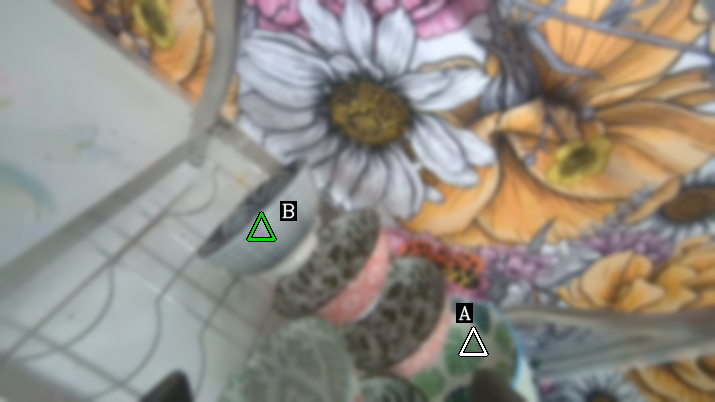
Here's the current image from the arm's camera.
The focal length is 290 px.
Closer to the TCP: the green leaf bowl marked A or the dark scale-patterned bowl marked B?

dark scale-patterned bowl

